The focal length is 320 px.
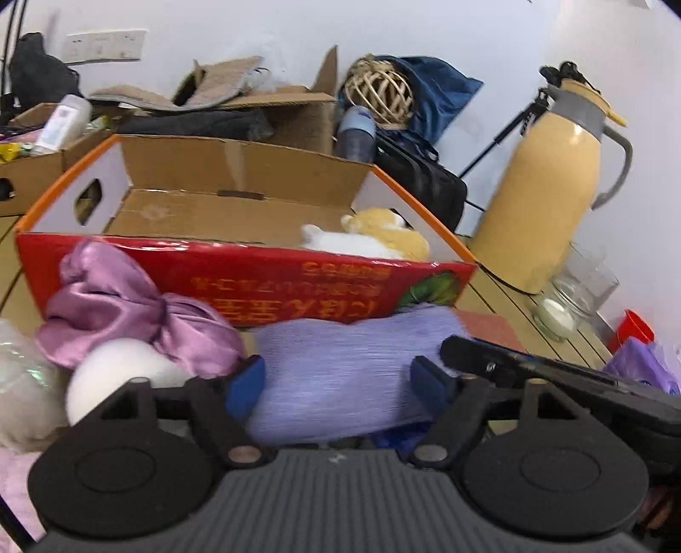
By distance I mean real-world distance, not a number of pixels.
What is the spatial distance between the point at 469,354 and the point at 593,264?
0.258 m

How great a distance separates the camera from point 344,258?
190mm

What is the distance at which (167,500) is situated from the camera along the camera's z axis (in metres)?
0.040

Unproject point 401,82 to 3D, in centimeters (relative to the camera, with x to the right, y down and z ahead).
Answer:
(15.8, -51.8, 68.5)

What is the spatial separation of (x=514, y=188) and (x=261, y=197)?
0.331 meters

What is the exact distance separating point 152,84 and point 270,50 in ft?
1.078

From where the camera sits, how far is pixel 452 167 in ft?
3.593

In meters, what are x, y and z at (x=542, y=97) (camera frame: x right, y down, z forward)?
(0.630, -0.583, 0.712)

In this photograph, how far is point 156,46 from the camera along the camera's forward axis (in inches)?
21.42

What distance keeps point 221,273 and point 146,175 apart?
244 millimetres

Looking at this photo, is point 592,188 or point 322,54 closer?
point 592,188

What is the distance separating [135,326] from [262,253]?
0.254 feet

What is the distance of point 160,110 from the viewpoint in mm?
334

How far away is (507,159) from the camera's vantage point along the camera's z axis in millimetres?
1131

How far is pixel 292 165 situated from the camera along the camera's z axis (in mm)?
359

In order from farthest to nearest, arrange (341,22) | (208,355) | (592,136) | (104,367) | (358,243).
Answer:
(341,22)
(592,136)
(358,243)
(208,355)
(104,367)

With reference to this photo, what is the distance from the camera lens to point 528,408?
73mm

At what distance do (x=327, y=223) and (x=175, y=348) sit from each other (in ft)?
0.881

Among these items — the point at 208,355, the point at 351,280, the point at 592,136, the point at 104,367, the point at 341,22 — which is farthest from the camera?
the point at 341,22

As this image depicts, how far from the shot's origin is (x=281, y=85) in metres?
0.675

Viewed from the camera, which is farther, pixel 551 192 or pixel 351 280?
pixel 551 192

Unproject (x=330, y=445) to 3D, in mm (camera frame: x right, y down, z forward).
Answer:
(-5, 78, 140)

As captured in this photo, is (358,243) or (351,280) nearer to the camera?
(351,280)
